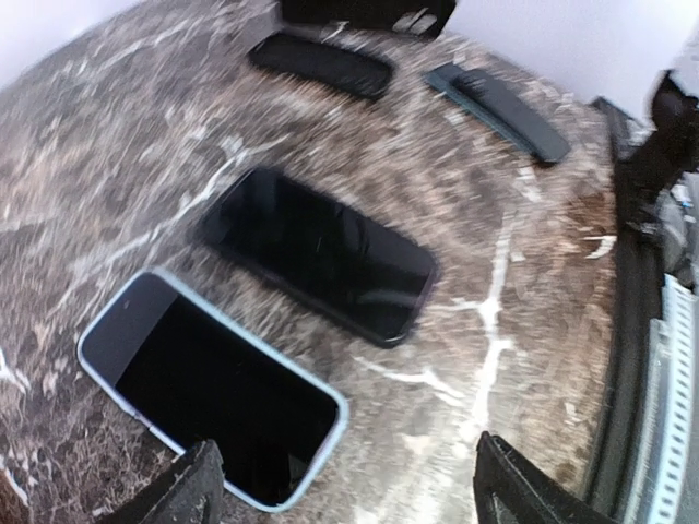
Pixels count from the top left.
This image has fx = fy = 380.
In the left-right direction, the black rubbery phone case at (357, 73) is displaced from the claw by 0.013 m to the right.
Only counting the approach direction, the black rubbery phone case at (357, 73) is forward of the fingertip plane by 0.336 m.
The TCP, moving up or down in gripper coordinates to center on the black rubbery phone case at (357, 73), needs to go 0.123 m up.
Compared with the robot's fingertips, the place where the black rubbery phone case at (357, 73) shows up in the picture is higher.
